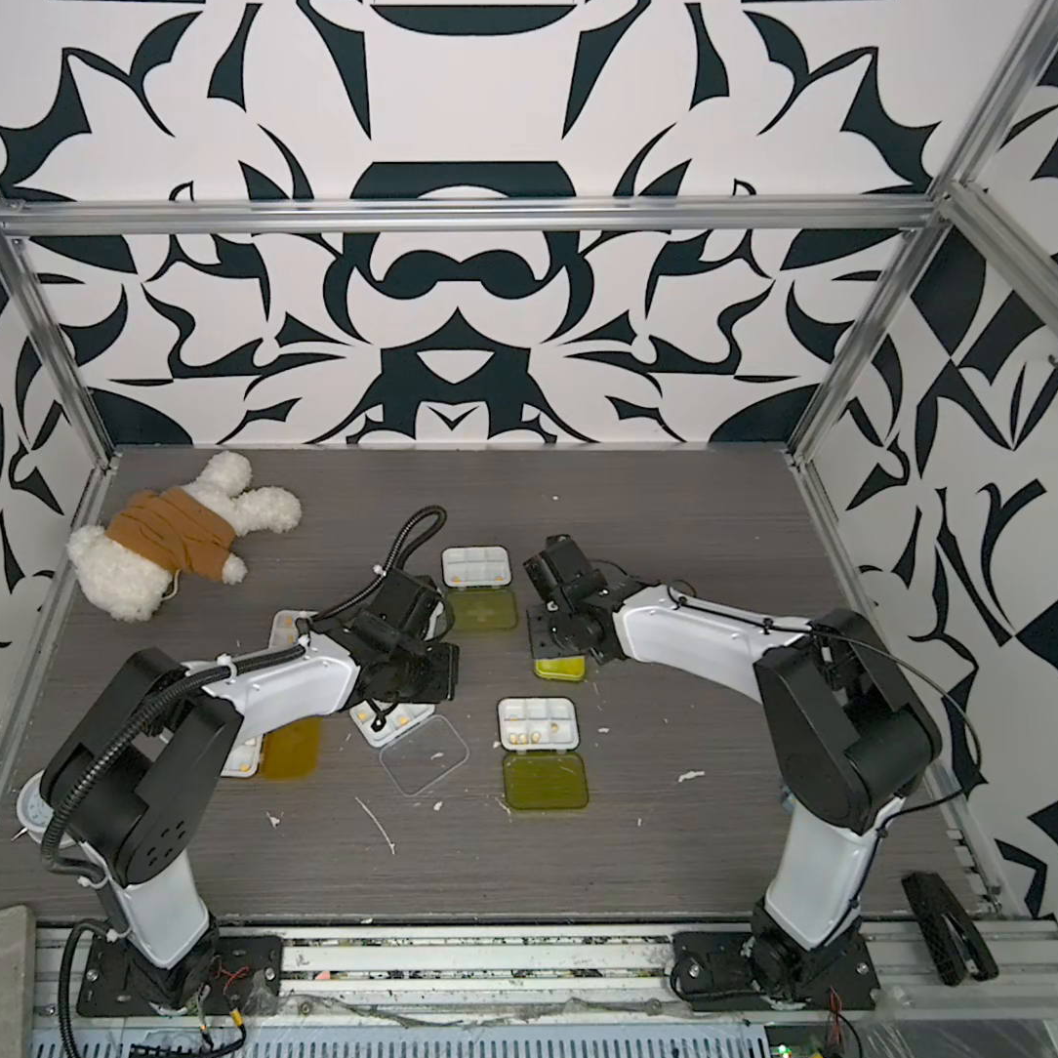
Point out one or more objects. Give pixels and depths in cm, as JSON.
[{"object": "white plush bunny toy", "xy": [127, 568], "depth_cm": 97.6}]
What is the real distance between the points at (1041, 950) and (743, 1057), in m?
0.355
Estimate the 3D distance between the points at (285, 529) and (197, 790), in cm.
65.6
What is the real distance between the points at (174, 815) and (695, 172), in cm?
92.7
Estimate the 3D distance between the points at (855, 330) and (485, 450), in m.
0.582
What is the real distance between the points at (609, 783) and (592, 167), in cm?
75.8
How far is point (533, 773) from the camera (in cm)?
89.7
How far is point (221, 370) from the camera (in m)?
1.140
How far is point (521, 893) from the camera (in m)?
0.812
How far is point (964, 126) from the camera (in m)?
0.882
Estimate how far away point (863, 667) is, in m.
0.521
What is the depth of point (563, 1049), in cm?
71.7
